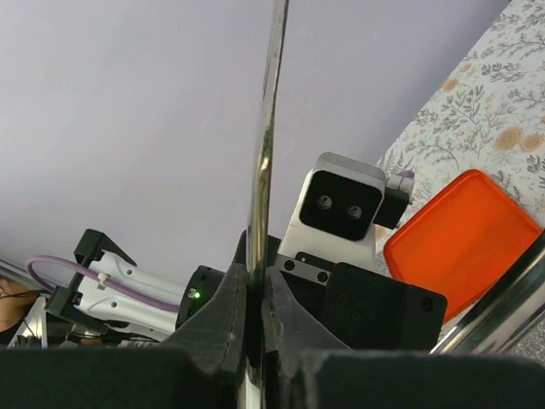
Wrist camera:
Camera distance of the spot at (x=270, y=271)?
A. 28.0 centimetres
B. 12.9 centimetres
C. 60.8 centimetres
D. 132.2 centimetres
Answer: B. 12.9 centimetres
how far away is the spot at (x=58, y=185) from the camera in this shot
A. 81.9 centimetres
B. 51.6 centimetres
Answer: A. 81.9 centimetres
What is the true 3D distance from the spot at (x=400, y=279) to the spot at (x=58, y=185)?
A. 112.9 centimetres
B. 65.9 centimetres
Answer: B. 65.9 centimetres
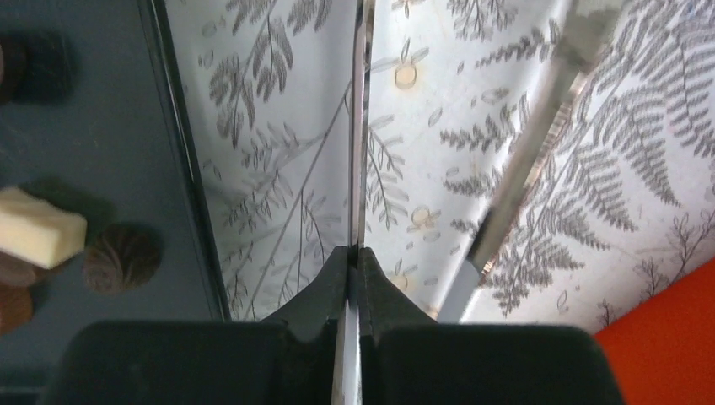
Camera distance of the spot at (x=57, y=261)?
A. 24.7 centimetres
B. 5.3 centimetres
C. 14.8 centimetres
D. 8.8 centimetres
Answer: C. 14.8 centimetres
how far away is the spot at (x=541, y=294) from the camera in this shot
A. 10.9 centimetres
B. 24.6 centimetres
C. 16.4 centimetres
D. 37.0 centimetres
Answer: C. 16.4 centimetres
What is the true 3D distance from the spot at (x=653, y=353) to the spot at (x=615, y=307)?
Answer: 2.3 centimetres
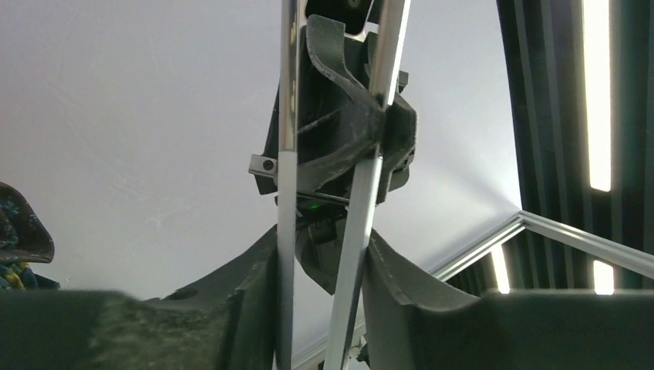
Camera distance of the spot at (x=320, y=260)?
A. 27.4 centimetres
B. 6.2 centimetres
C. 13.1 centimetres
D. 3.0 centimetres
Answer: A. 27.4 centimetres
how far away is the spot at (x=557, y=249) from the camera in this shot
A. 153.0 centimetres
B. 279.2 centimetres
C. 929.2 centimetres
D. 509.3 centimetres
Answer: B. 279.2 centimetres
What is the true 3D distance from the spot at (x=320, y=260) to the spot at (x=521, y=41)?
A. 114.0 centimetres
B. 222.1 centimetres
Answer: B. 222.1 centimetres
